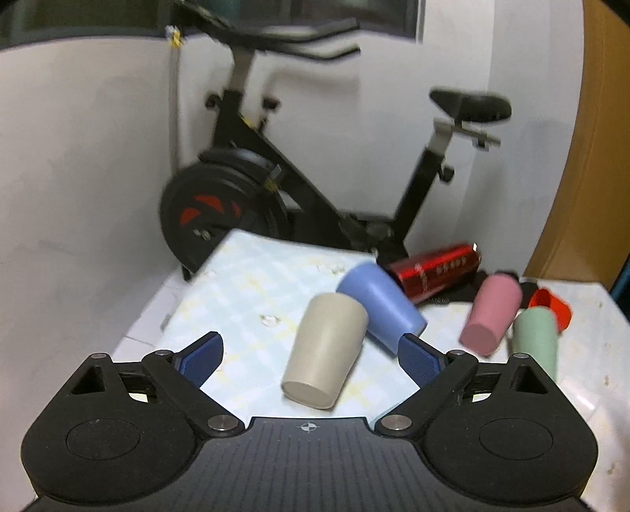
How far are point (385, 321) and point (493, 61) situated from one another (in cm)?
100.8

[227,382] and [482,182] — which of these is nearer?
[227,382]

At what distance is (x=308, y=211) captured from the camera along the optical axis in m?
0.850

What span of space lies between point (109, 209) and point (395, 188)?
974 millimetres

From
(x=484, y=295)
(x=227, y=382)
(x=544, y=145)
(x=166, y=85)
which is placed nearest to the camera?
(x=227, y=382)

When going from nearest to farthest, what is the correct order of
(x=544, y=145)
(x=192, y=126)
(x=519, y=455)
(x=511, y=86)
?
1. (x=519, y=455)
2. (x=544, y=145)
3. (x=511, y=86)
4. (x=192, y=126)

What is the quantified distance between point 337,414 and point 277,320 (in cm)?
14.3

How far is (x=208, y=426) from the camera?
5.7cm

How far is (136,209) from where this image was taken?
0.847 metres

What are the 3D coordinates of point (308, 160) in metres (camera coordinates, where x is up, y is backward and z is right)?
(0.375, -1.017, -0.016)

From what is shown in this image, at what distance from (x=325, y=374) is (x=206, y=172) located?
729 mm

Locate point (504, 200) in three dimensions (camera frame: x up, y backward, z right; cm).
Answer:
(18.3, -70.3, 55.1)

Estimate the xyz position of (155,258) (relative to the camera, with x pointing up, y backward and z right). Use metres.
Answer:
(0.021, -0.993, -0.593)

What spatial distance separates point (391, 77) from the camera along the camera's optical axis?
820 mm

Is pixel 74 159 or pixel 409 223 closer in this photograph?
pixel 74 159

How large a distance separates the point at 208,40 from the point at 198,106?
0.268 meters

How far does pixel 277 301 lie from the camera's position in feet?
1.273

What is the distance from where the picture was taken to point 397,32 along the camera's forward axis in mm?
772

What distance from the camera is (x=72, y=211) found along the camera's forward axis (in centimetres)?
57.0

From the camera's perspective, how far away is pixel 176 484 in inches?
1.48

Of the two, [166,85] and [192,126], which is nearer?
[166,85]

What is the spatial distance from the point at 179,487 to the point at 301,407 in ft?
0.815

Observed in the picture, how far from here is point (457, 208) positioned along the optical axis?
3.421ft
